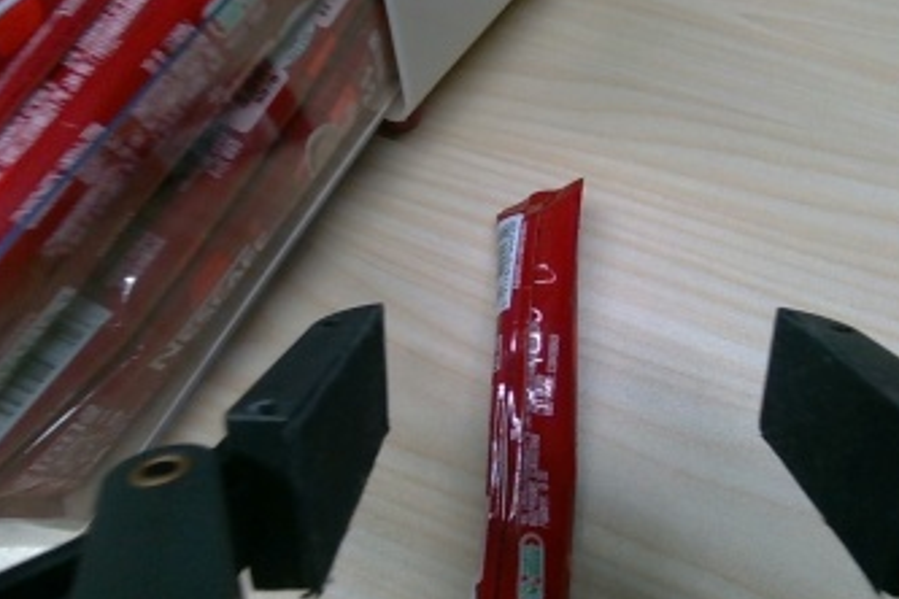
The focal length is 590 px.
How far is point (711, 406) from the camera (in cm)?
14.6
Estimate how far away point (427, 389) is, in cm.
14.7
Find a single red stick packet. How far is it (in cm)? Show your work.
Location: (533, 408)
Endpoints: (492, 398), (576, 403)
Span in the image = sqrt((576 - 492)^2 + (403 - 398)^2) = 84 px
Real span: about 1.9 cm
Distance = focal length * real span / span in the image = 590 * 1.9 / 84 = 13.3 cm
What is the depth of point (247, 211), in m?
0.13
